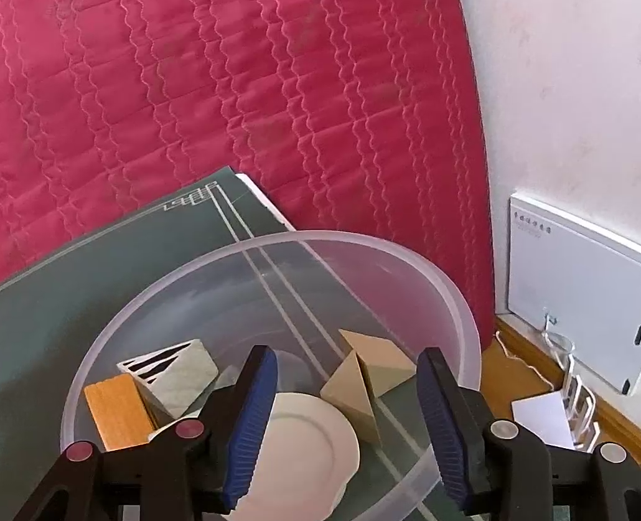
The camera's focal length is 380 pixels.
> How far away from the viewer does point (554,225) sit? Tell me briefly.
Depth: 65.4 cm.
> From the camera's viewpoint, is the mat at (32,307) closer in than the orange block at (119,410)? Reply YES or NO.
NO.
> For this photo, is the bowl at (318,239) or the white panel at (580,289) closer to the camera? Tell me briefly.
Closer: the bowl
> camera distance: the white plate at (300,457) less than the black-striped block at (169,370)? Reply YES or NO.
YES.
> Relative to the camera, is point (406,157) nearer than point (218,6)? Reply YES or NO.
NO.
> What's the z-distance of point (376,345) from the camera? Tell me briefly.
About 19.1 cm from the camera.
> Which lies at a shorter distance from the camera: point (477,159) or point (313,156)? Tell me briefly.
Point (313,156) is in front.
